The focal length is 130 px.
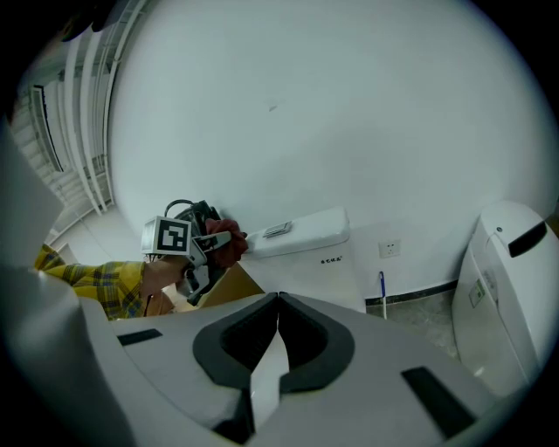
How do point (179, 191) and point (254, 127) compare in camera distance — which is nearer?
point (254, 127)

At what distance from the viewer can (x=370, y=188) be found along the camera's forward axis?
34.4cm

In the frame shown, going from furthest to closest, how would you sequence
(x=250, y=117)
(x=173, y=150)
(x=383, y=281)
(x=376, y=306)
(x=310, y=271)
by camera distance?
(x=376, y=306) > (x=173, y=150) > (x=383, y=281) > (x=250, y=117) > (x=310, y=271)

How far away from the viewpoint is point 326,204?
425 millimetres

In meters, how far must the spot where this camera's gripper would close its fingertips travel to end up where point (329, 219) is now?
0.226

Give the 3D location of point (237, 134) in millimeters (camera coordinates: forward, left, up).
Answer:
(393, 147, 320)

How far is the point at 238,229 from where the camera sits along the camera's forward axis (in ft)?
1.184

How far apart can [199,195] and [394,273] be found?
101.0 centimetres

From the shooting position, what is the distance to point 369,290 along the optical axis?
0.555 metres

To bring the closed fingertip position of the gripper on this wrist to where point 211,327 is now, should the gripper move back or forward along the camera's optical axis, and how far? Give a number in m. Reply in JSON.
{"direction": "back", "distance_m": 0.052}

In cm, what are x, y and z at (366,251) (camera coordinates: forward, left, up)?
(45.6, -34.0, -9.8)

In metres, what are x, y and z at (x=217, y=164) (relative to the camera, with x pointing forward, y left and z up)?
(0.487, 0.257, 0.254)

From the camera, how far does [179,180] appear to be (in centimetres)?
61.7

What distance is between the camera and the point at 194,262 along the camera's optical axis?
217 millimetres

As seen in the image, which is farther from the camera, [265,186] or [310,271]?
[265,186]

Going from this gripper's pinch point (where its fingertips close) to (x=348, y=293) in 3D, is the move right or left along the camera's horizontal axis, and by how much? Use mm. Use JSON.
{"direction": "right", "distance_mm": 197}

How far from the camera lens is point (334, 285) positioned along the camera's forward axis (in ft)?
1.017

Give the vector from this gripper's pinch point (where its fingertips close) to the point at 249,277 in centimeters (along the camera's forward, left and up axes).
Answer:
(47.5, 13.2, -18.6)

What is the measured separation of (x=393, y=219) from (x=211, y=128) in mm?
732

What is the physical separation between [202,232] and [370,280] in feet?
2.547

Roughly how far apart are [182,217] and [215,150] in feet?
0.992

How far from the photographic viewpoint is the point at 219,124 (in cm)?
38.9

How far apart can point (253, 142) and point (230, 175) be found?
170 mm

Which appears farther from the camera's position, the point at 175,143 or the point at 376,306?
the point at 376,306

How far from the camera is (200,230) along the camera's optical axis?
1.569ft

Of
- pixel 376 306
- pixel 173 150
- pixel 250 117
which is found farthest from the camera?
pixel 376 306

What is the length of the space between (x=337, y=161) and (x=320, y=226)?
213 millimetres
